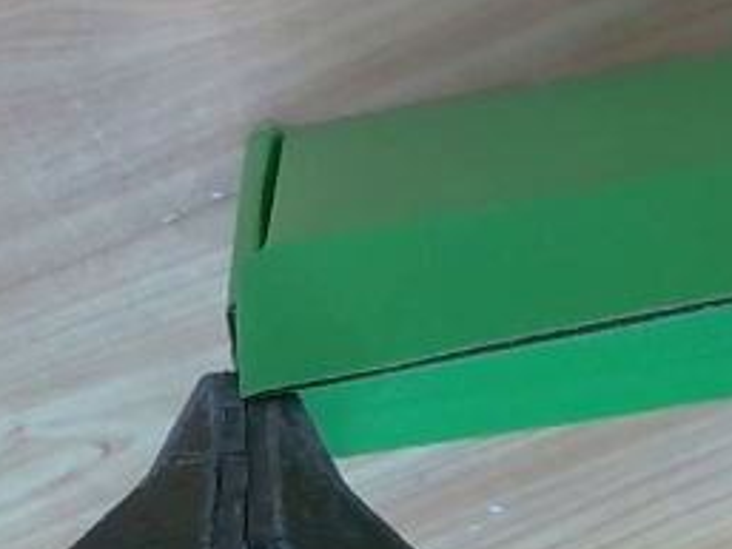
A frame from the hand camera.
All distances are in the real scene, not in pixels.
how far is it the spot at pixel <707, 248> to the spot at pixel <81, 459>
The actual distance between the spot at pixel <707, 248> and the spot at pixel <81, 459> is close to 146 mm.
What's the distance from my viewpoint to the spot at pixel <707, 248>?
The depth of the spot at pixel <707, 248> is 140 mm.
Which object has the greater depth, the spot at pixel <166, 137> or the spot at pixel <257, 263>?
Seen from the camera, of the spot at pixel <166, 137> and the spot at pixel <257, 263> the further one is the spot at pixel <166, 137>.
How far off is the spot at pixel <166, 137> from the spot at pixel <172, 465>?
A straight line from the spot at pixel <172, 465> to the spot at pixel <166, 137> would be 128 mm long.
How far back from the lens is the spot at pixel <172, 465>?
The camera's distance to the spot at pixel <172, 465> comes out to 111 mm.
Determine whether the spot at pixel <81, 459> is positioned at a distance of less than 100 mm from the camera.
No
